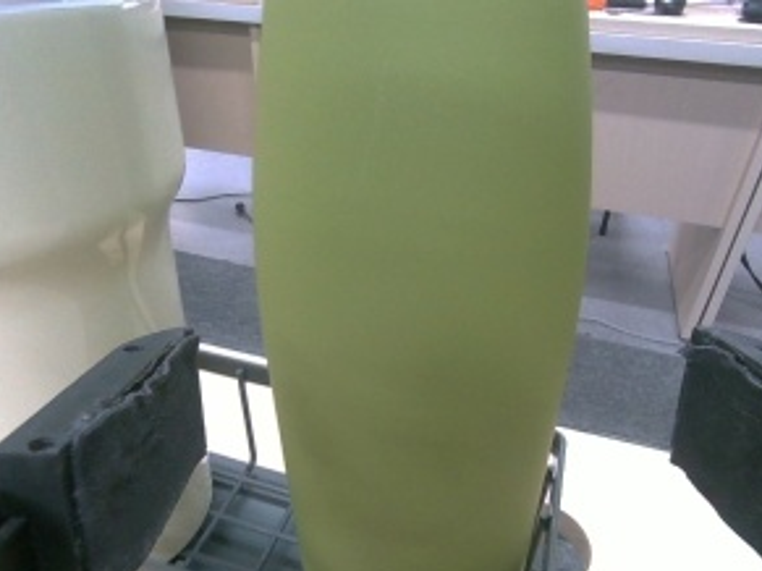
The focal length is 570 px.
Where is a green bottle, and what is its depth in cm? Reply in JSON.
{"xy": [420, 168], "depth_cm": 9.1}
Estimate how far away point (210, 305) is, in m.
1.62
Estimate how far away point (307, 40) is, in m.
0.09
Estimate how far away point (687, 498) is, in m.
0.30
